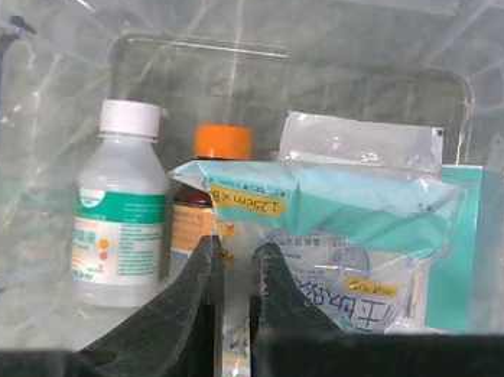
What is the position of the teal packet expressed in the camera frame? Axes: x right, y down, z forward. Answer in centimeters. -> (2.6, 0.7, 15.2)
